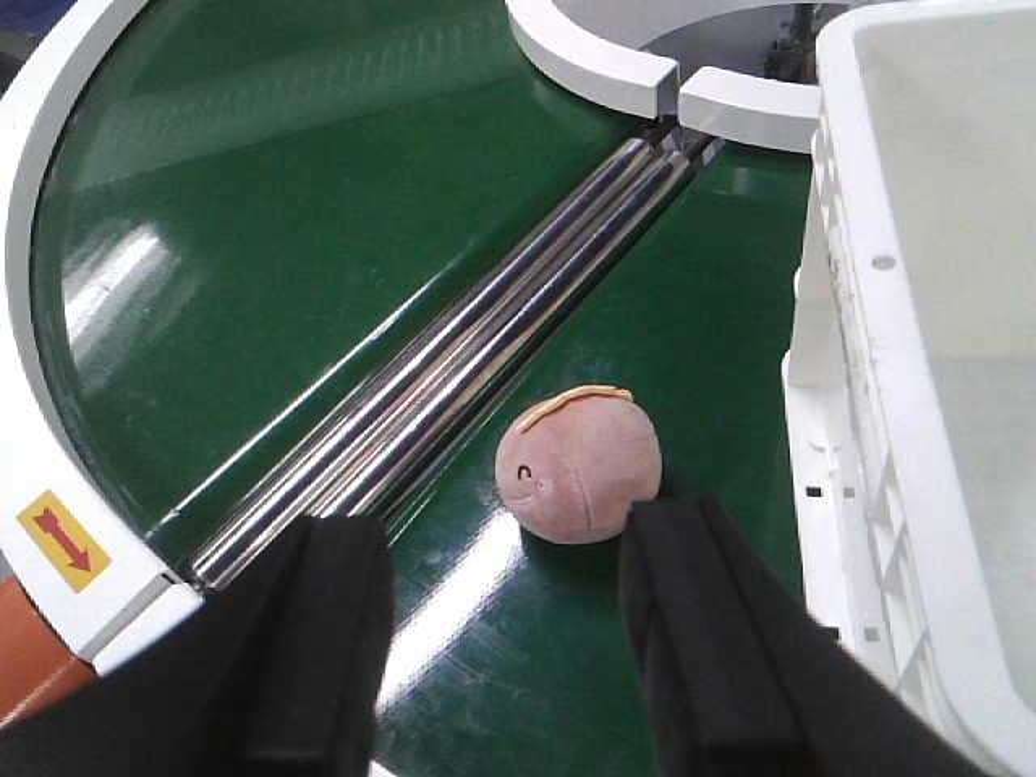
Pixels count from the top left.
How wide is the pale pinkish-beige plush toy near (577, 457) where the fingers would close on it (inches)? Around 3.5 inches across.
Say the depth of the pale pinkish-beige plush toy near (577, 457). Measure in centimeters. Estimated at 41.1 centimeters.
